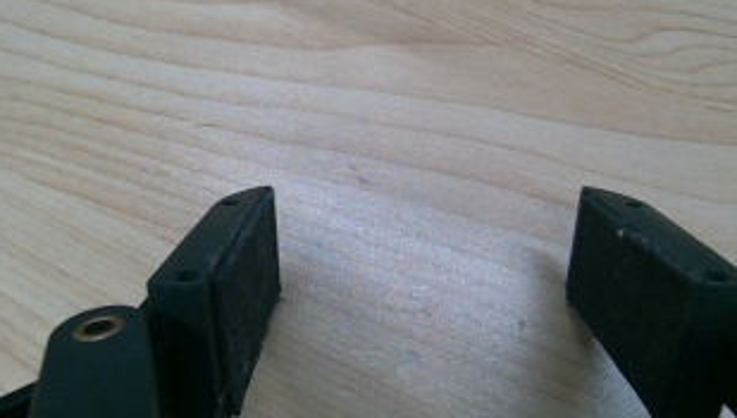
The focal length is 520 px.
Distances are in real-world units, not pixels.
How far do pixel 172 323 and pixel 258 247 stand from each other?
0.02 m

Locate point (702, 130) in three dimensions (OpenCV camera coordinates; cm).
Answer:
(8.5, -2.0, 12.8)

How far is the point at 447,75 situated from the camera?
0.451 feet

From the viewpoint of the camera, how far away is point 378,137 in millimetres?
128

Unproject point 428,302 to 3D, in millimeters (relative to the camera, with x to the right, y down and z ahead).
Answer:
(12, 19, 107)

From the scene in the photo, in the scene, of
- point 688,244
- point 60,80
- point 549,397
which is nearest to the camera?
point 688,244

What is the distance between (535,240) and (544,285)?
1.1 cm

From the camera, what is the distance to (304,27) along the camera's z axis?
147 mm

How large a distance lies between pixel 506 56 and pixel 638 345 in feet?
0.30

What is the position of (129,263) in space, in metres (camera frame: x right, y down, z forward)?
(-0.051, 0.012, 0.113)

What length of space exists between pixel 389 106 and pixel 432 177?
0.02m

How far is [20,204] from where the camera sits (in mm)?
121

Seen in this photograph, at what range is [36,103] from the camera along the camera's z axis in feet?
0.44

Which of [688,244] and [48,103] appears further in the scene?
[48,103]

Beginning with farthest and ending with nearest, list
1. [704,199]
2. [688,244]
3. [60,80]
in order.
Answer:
[60,80] → [704,199] → [688,244]

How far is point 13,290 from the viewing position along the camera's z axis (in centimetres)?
11.0

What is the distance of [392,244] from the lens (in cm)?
11.4

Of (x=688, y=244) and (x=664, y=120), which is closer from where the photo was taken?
(x=688, y=244)

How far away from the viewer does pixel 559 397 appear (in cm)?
9.8

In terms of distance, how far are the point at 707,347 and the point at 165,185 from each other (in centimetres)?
11.0

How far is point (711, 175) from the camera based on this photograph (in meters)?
0.12

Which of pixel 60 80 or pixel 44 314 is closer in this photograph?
pixel 44 314

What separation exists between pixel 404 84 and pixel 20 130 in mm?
97
